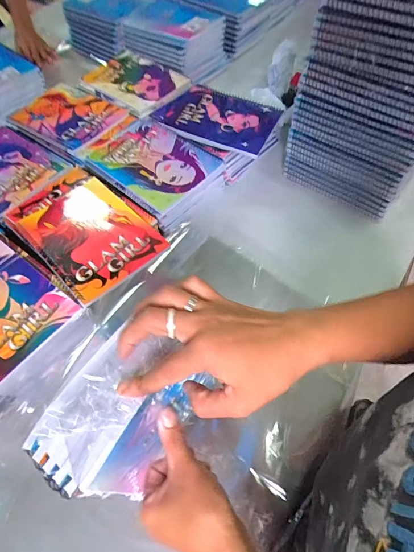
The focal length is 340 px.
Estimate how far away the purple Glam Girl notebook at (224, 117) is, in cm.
65.2
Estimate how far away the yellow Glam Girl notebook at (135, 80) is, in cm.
73.5
